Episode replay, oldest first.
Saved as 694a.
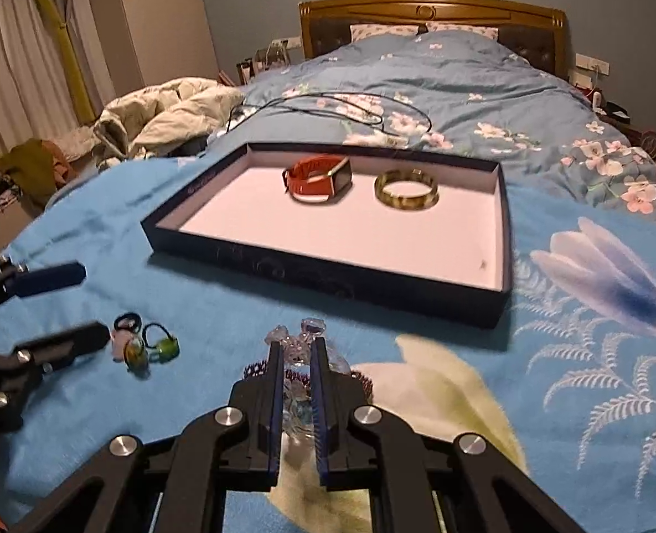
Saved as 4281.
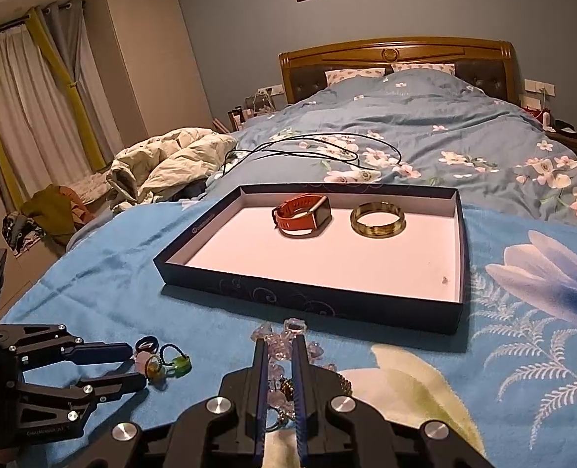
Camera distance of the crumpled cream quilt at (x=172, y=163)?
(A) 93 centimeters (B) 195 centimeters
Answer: A
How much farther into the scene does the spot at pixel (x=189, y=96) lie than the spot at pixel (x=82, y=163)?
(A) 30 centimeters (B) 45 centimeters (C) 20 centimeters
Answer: B
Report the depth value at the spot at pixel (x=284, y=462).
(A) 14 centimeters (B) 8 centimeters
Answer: A
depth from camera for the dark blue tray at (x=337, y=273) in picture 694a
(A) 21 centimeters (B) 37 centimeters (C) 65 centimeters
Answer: A
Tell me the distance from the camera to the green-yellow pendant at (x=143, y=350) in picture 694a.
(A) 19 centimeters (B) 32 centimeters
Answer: A
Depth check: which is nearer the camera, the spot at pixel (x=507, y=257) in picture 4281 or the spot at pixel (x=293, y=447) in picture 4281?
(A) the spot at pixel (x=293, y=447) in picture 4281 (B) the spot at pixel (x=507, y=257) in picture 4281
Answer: A
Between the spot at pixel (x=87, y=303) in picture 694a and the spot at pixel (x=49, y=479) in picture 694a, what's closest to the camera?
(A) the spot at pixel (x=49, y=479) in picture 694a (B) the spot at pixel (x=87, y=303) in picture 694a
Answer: A
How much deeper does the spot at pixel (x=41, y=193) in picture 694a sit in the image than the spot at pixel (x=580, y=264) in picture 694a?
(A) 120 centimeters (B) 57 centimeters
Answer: A
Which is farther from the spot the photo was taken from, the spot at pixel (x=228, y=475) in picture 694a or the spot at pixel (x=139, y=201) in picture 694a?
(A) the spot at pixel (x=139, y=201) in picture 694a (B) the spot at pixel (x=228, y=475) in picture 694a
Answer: A
